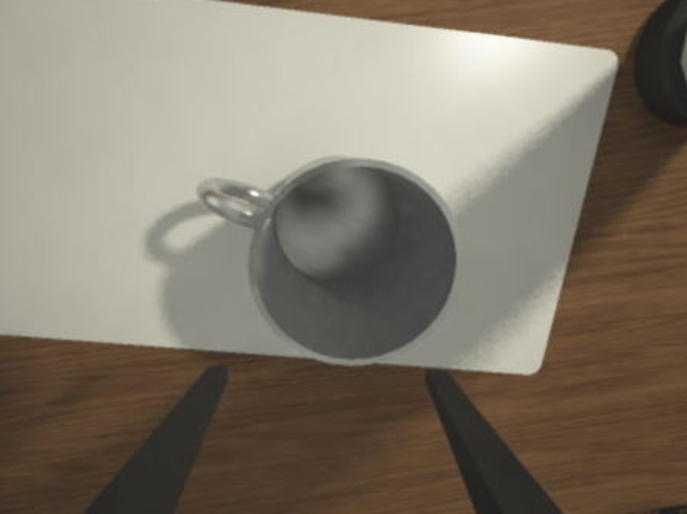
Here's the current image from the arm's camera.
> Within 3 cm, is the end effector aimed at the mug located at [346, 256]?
Yes.
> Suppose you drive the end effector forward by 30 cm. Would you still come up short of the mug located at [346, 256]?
No.
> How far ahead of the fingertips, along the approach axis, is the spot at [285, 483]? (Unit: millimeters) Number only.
151
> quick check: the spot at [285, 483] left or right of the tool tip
left
